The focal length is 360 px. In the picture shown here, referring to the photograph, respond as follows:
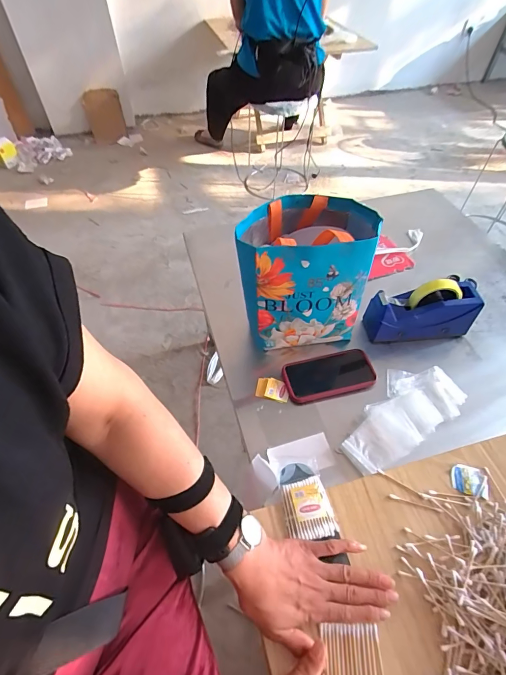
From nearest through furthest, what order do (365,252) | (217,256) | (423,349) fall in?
(365,252) < (423,349) < (217,256)

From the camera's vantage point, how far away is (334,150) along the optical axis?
2.357 m

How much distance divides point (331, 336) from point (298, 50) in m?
1.411

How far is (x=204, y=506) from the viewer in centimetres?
37.6

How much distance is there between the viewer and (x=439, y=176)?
215.8 centimetres

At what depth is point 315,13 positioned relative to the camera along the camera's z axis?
142.8 cm

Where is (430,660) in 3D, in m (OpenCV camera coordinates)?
(0.197, 0.359, 0.401)

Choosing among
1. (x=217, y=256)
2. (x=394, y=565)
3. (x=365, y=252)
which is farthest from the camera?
(x=217, y=256)

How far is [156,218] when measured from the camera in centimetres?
183.1

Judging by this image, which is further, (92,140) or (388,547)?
(92,140)

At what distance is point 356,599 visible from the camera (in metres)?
0.420

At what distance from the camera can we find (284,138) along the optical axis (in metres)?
2.328

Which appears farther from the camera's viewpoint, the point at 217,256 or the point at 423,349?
the point at 217,256

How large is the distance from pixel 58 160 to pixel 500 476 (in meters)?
2.703

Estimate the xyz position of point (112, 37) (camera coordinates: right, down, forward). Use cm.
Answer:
(-79.5, -170.0, 204.5)

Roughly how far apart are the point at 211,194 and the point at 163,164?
1.441ft

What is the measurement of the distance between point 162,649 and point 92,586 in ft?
0.333

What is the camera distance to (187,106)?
239.7 centimetres

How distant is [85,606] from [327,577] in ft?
0.875

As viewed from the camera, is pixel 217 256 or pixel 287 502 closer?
pixel 287 502

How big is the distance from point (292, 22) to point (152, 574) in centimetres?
182.5

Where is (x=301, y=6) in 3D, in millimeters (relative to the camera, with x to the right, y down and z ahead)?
(188, -1276, 1389)

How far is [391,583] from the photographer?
17.00 inches
